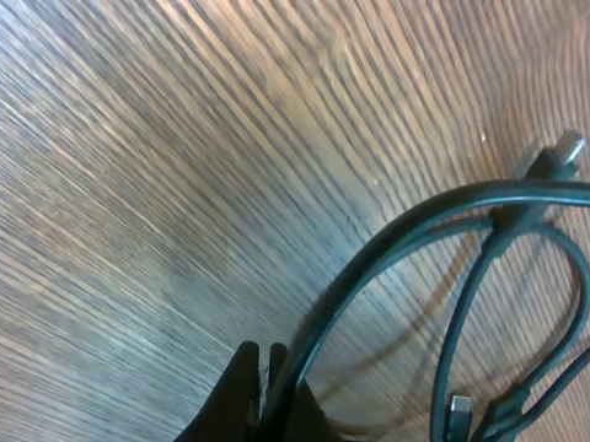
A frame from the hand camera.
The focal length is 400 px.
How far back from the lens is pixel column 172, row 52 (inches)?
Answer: around 3.1 inches
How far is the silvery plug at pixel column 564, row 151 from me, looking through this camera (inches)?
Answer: around 4.8 inches
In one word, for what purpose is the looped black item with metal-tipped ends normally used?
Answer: Connecting
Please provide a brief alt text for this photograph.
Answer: Looped black cable on a striped brown surface
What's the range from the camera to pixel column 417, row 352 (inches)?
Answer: around 6.1 inches
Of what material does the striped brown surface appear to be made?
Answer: Wood or wood-effect laminate
